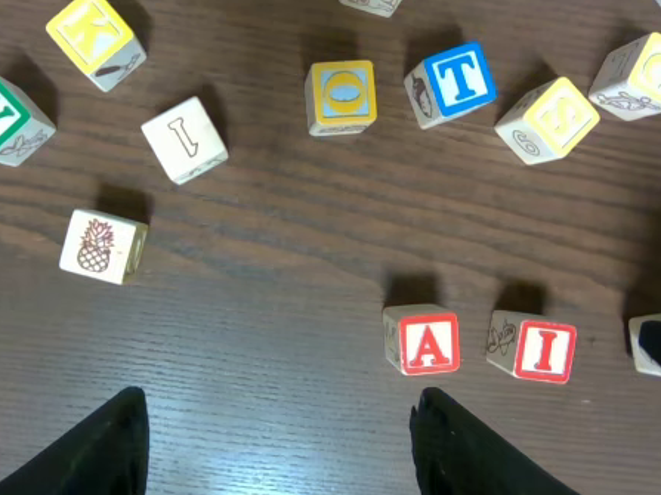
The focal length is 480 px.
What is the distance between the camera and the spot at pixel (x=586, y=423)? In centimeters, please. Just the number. 29.4
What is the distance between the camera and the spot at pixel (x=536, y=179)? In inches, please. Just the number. 11.1
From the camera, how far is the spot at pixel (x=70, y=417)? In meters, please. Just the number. 0.243
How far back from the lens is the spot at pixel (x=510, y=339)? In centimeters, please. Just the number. 26.0
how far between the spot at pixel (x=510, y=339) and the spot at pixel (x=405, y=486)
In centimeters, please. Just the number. 10.3
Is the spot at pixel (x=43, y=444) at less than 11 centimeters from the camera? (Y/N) N
